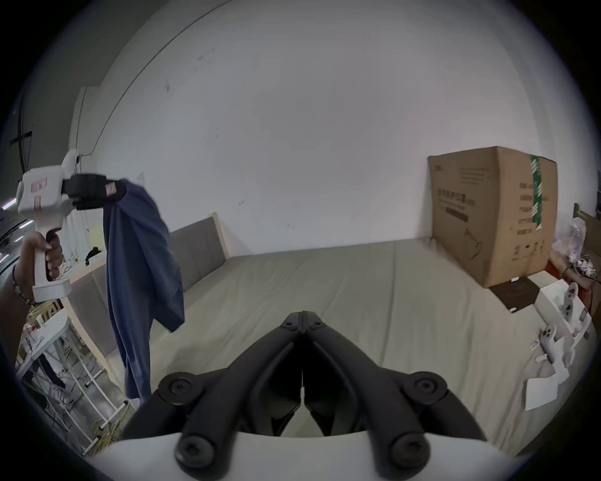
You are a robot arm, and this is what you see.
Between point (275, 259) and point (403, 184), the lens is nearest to point (403, 184).
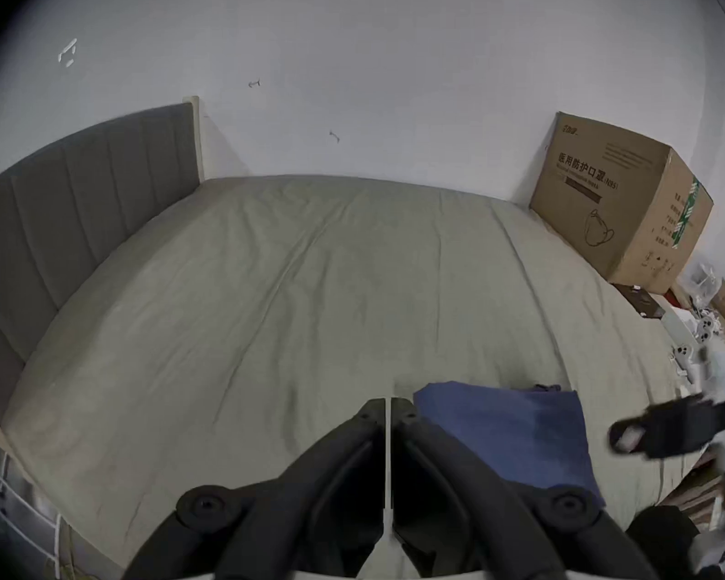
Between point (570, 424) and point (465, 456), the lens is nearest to point (465, 456).
